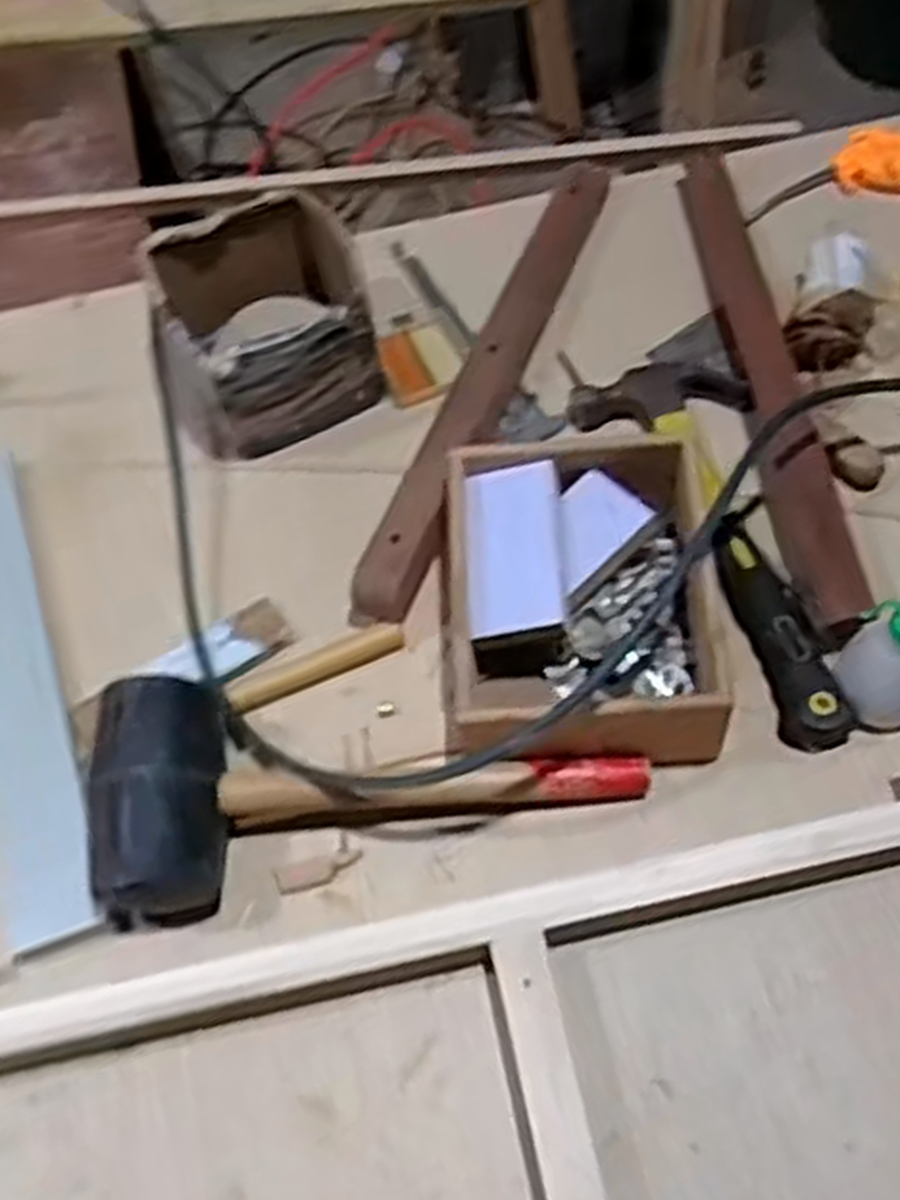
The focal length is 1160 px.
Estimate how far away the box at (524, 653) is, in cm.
76.9
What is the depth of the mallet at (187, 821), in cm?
73.8
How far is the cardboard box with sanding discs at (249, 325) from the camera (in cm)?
88.8
